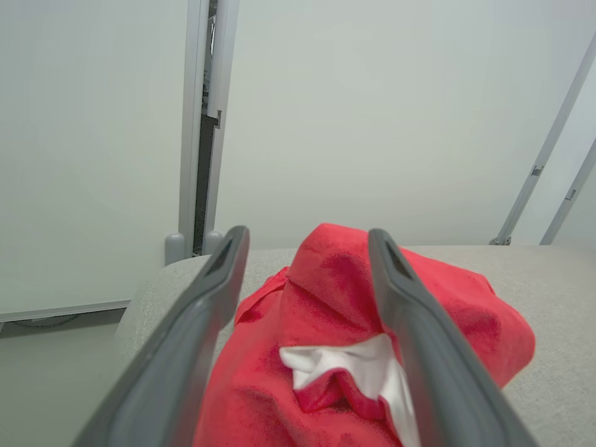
distance camera the spot at (x=280, y=167)
Report lengths in centimeters.
Answer: around 65.7 centimetres
Tell me how far it is between the spot at (x=382, y=166) and the spot at (x=546, y=308). Report lengths in centimeters.
Answer: around 46.1 centimetres
In terms of distance to the camera, which is greater: the spot at (x=436, y=422) or the spot at (x=400, y=119)?
Answer: the spot at (x=400, y=119)
How much deeper does the spot at (x=453, y=205) sit in the image than the spot at (x=546, y=308) in centimeters?
Answer: around 53.2 centimetres
Distance of the spot at (x=335, y=123) from the lens in centimeters?
Answer: around 65.2 centimetres
